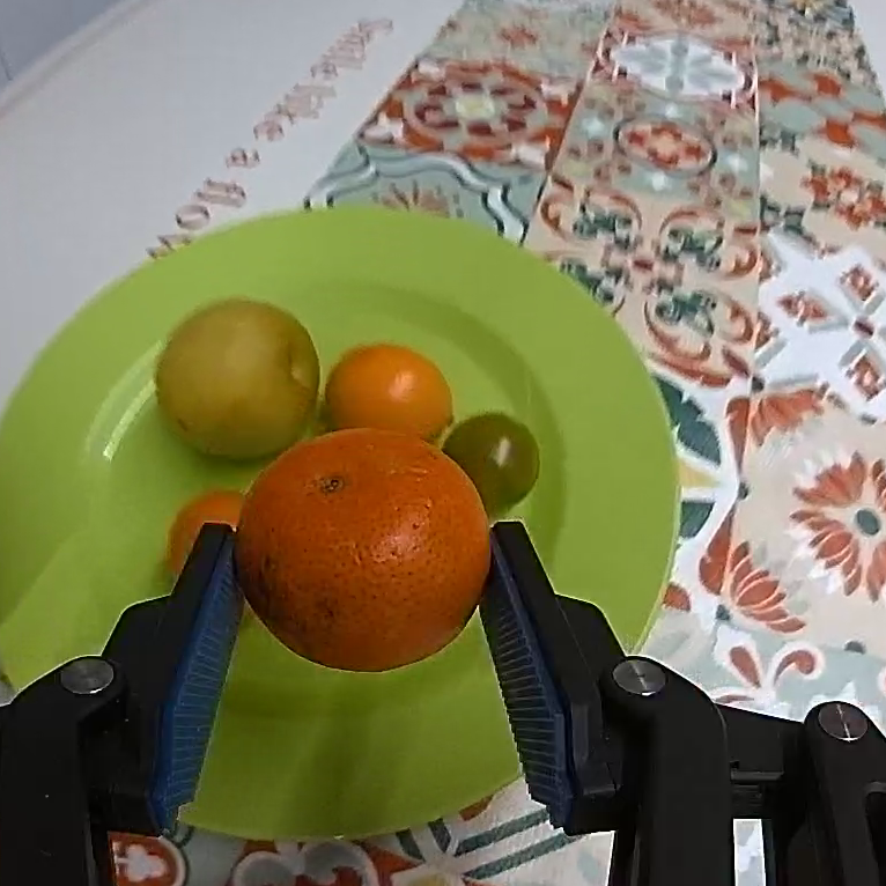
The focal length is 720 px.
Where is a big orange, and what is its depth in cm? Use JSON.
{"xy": [360, 537], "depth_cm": 9.9}
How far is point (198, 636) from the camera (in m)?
0.088
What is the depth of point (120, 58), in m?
0.455
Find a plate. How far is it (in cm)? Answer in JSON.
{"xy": [315, 751], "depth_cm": 15.9}
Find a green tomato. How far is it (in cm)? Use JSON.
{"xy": [495, 449], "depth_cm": 19.3}
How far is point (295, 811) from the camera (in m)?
0.145
